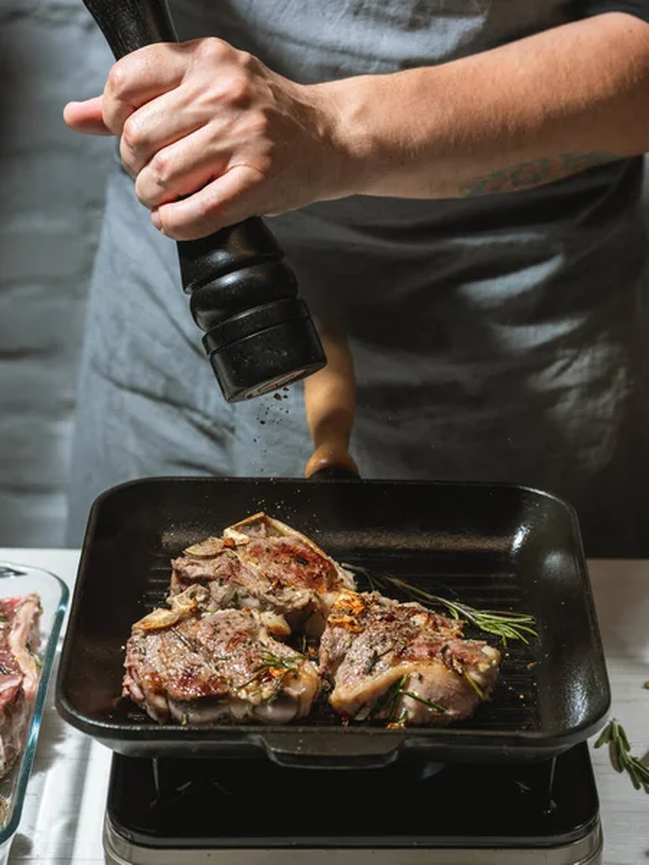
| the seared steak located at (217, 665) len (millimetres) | 93 |
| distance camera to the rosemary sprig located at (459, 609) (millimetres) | 938 |
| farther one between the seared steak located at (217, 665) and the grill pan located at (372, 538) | grill pan |
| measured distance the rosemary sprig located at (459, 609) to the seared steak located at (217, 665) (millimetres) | 145 |
